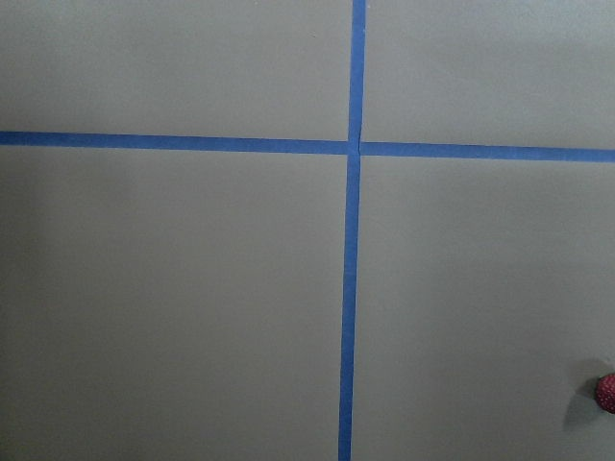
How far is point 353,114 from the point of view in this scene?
1.070 feet

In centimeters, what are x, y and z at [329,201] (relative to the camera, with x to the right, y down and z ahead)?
(1.6, -2.4, 33.1)

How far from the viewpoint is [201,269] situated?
0.331m

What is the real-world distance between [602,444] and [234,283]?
31.9cm

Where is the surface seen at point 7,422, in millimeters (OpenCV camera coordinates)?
(-227, 143, 335)

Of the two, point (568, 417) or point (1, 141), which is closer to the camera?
point (1, 141)

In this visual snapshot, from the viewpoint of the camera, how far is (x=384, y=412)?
13.58 inches

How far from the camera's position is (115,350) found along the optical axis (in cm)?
33.4

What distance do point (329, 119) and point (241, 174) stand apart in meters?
0.075

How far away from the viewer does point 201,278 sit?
13.07 inches

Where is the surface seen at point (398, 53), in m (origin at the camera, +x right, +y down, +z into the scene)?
(0.065, -0.130, 0.324)

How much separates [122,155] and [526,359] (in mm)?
341

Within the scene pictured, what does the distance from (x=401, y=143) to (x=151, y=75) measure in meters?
0.187

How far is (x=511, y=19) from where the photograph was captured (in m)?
0.325

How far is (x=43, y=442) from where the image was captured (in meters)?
0.337

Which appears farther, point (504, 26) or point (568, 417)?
point (568, 417)

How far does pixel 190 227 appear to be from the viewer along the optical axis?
1.078 ft

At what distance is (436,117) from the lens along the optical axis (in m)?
0.328

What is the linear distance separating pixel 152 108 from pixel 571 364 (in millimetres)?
372

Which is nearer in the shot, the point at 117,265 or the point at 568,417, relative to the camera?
the point at 117,265

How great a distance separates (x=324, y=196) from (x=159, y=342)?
6.49 inches
